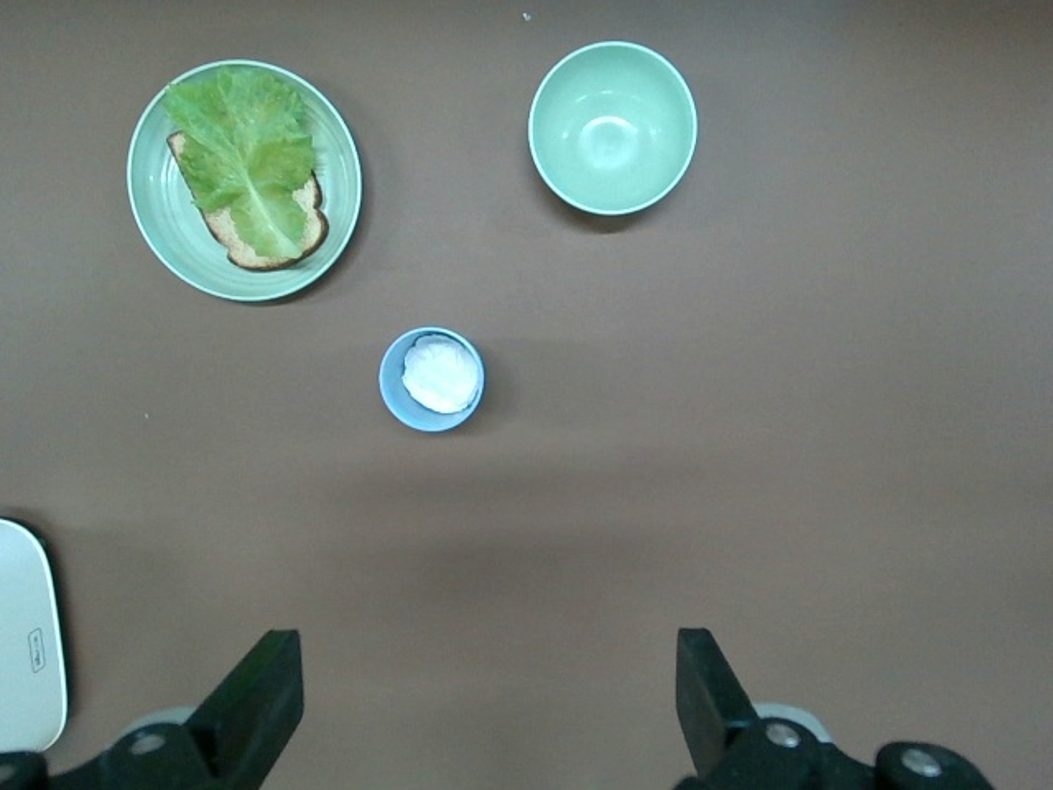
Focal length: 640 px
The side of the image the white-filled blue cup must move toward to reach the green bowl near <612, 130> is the right.
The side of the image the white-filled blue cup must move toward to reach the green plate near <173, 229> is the left.
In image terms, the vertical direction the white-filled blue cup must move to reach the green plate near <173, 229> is up.
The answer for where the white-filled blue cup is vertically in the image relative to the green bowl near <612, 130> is down.
